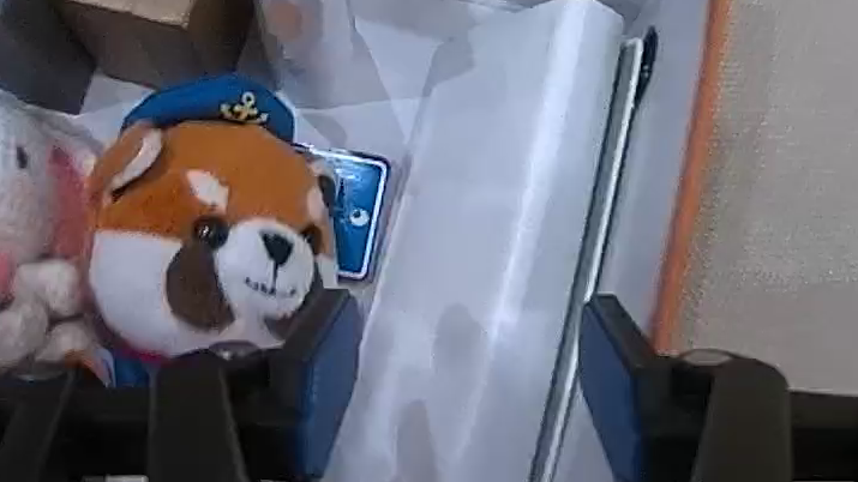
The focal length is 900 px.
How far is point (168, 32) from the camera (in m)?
0.22
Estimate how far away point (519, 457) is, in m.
0.21
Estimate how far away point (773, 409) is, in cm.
8.4
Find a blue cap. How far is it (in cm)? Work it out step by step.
Location: (223, 97)
Endpoints: (146, 98), (291, 111)
Size in the image = √((291 − 146)² + (111 − 98)²) = 146 px
Real size ≈ 3.9 cm
Distance from the camera = focal length × real size ÷ size in the image = 900 × 3.9 ÷ 146 = 24.0 cm
